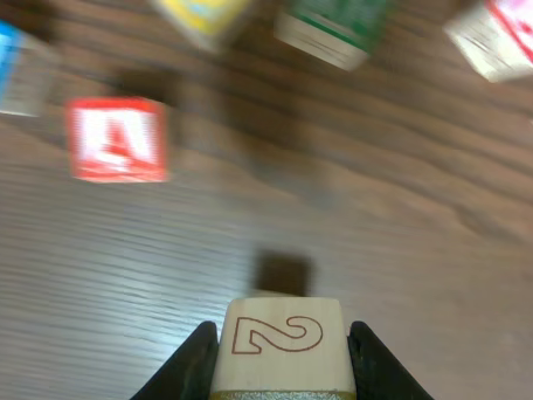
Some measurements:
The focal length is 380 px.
jaw tip to the wooden block at (279, 353) distance ... 0.6 inches
